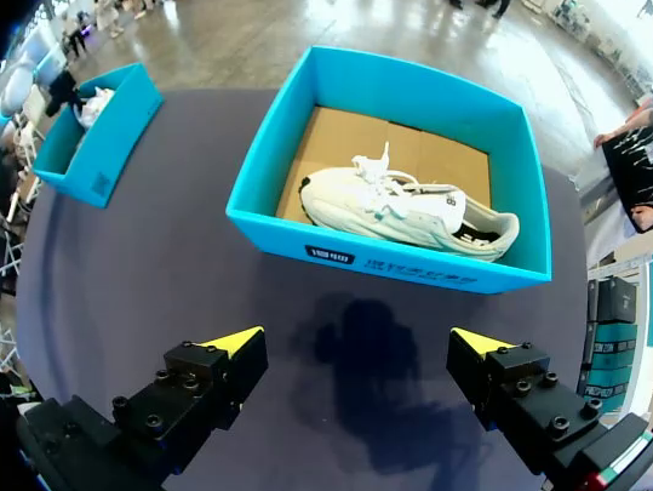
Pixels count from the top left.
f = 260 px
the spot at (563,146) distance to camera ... 141 centimetres
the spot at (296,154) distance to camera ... 41 centimetres
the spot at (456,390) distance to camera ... 31 centimetres
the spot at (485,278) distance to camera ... 25 centimetres
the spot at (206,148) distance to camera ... 42 centimetres
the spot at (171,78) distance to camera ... 160 centimetres
